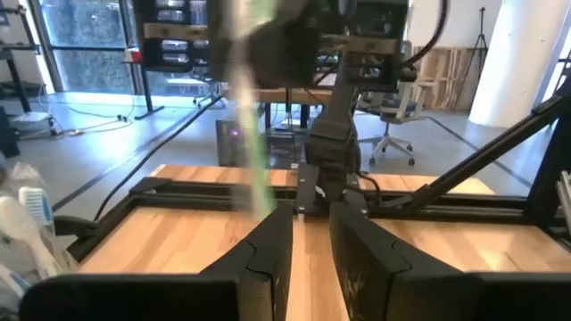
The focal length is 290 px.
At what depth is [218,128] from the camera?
7.907ft

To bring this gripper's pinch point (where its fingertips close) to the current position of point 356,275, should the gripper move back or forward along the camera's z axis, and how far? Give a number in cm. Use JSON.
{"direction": "back", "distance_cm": 3.2}

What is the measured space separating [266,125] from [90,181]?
1599mm

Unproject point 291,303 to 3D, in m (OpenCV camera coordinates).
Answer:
(0.005, 0.170, 0.348)

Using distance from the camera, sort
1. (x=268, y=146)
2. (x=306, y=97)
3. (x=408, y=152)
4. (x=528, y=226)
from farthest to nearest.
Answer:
(x=408, y=152) > (x=268, y=146) > (x=306, y=97) > (x=528, y=226)

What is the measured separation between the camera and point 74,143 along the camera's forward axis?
10.273ft

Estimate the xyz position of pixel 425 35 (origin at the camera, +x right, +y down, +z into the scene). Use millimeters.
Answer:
(2046, -1903, 4256)

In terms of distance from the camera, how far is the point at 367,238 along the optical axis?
74mm

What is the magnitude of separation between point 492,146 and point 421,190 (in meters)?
0.128

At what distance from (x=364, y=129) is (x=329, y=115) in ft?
10.268

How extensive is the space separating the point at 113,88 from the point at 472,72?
5.575 m

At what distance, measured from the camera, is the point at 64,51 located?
14.152ft

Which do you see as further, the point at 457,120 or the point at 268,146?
the point at 457,120

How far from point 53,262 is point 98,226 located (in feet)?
0.901

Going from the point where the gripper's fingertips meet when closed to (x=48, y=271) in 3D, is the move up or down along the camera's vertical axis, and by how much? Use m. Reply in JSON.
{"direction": "down", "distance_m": 0.057}

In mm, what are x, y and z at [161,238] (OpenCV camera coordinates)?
(-199, 120, 457)

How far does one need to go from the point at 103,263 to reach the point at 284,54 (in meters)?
0.403

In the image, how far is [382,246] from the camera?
0.070 m

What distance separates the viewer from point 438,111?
482.9 cm

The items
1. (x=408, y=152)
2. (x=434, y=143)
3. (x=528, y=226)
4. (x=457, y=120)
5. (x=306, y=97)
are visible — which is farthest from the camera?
(x=457, y=120)

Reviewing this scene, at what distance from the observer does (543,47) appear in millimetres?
3421

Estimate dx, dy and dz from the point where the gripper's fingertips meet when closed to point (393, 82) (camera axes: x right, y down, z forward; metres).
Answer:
(0.062, -0.074, 0.086)

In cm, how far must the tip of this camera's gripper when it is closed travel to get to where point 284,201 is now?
43.6

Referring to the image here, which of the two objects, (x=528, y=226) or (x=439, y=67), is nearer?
(x=528, y=226)

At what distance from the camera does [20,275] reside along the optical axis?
0.194 m

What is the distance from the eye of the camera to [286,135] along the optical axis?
2821 millimetres
